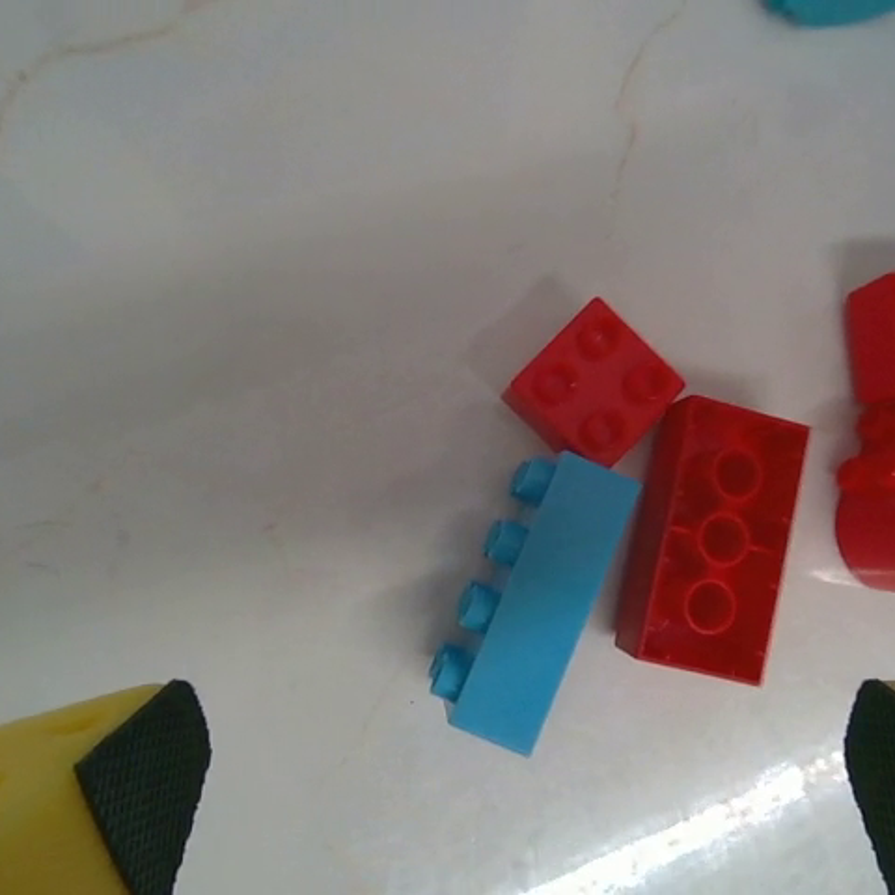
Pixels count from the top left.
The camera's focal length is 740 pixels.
If this image were rotated 180 degrees, which side of the gripper would the upturned red lego located at (716, 537) be on, left or right?
Options: right | left
left
A list of the two items meant to run from right to left was accidentally written left to right. Which item heads that mistaken list, the upturned red lego located at (716, 537) or the light blue lego located at (539, 601)?
Options: the light blue lego | the upturned red lego
the light blue lego
